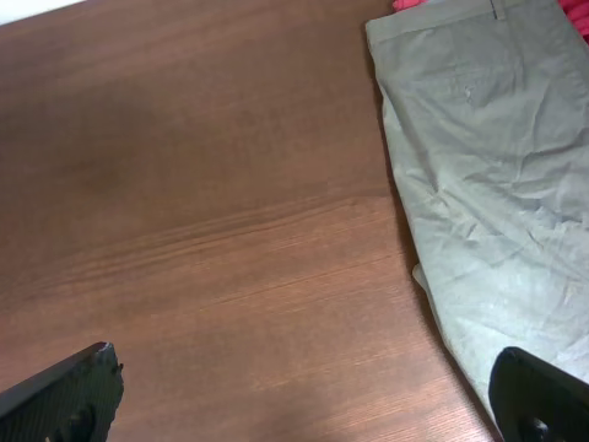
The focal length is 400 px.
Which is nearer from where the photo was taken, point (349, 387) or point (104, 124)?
point (349, 387)

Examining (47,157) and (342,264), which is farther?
(47,157)

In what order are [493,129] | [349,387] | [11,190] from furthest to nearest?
[11,190] > [493,129] > [349,387]

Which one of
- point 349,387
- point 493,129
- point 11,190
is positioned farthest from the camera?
point 11,190

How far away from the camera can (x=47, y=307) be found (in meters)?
0.502

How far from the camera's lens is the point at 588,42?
505 mm

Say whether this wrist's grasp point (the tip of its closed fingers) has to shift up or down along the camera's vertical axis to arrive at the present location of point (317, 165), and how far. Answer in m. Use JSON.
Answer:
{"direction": "up", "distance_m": 0.107}

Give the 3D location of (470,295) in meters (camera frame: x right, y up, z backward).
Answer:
(0.200, -0.084, -0.445)

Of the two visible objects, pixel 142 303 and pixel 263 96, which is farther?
pixel 263 96

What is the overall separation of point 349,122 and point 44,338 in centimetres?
46.9

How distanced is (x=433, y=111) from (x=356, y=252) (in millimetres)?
202

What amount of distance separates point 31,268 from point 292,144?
0.373 metres

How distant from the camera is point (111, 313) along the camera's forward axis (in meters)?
0.493

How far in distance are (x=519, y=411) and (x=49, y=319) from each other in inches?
21.61

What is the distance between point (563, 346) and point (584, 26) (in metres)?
0.409

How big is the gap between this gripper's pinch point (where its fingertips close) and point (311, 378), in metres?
0.389

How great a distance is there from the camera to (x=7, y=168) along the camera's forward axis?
55.5cm

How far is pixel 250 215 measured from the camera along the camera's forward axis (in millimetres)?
507

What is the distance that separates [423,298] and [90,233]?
1.403 feet

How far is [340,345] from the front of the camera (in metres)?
0.461

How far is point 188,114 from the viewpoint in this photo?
0.552m

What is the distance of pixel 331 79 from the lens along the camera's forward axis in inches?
21.56

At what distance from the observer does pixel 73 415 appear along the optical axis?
0.258ft

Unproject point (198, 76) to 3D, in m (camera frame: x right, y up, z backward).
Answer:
(-0.136, 0.205, -0.567)

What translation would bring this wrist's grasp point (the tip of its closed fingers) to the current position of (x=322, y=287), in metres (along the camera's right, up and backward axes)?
(0.032, -0.046, -0.383)

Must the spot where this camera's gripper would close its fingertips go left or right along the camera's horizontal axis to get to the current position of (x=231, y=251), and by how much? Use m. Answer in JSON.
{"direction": "left", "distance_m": 0.080}

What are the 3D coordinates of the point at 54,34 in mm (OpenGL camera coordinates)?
(-362, 281, -605)
